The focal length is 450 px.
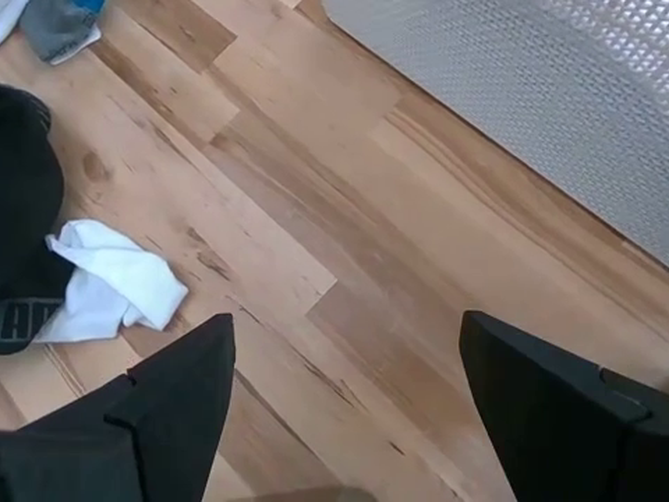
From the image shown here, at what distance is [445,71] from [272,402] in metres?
0.233

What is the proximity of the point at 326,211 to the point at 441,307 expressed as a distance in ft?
0.326

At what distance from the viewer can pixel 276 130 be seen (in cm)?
33.3

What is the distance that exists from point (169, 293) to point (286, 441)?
0.123m

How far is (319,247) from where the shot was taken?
0.308m

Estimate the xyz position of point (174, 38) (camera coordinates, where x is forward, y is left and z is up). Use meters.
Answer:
(0.365, 0.132, 0.176)

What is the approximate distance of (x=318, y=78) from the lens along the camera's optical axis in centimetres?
33.8

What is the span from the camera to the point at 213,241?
319mm

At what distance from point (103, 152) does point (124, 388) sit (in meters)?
0.335

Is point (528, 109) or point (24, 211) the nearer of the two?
point (528, 109)

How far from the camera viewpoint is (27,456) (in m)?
0.037

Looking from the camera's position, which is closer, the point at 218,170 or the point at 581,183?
the point at 581,183

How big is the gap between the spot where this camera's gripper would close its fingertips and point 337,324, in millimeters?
187

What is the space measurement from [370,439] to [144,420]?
24.0 centimetres

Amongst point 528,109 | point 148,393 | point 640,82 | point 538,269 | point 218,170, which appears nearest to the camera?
point 148,393

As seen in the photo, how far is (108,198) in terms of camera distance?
1.110 ft

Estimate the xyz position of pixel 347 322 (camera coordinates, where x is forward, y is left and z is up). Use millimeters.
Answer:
(294, -8, -46)

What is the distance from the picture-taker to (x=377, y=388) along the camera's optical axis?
0.925 ft

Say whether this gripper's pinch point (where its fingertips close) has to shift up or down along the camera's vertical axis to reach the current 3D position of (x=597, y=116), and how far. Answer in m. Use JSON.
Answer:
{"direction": "up", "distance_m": 0.080}

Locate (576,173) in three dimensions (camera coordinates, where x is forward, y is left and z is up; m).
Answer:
(0.263, -0.137, 0.044)

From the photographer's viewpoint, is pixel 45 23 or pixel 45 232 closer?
pixel 45 232

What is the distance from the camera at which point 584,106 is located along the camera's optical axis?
211 millimetres

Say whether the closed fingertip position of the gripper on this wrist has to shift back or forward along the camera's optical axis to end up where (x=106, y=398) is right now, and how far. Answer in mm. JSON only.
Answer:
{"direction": "back", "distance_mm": 46}

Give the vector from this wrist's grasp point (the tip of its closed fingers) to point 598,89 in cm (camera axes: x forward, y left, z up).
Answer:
(8.7, -10.7, 8.7)

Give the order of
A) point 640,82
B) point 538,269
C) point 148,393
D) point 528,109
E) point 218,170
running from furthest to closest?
point 218,170
point 538,269
point 528,109
point 640,82
point 148,393

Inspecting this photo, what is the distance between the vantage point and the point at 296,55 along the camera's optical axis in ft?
1.135
